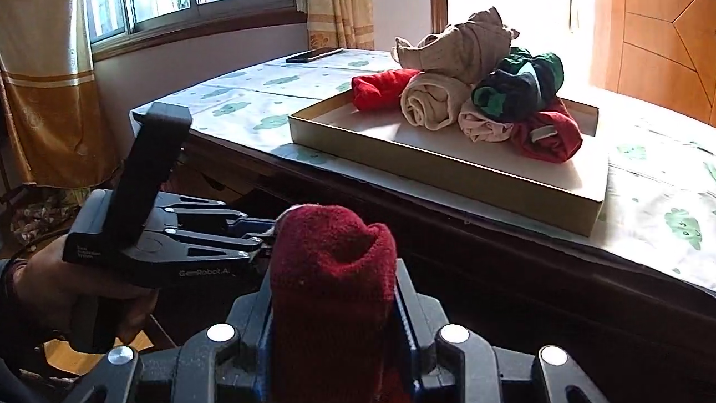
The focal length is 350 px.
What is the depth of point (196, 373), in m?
0.064
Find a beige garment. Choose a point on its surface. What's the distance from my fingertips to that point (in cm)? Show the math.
Where the fingertips would meet: at (333, 276), depth ≈ 12.9 cm
Beige garment: at (433, 99), depth ≈ 34.9 cm
Forward = object depth − fingertip depth = 34.9 − 12.9 = 22.0 cm
Right of the fingertips ≈ 10.8 cm
Down from the fingertips ≈ -12.4 cm
Straight-line distance = √(forward² + right² + down²) = √(22.0² + 10.8² + (-12.4)²) = 27.5 cm
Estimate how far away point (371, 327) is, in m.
0.091
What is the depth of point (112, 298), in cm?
20.0
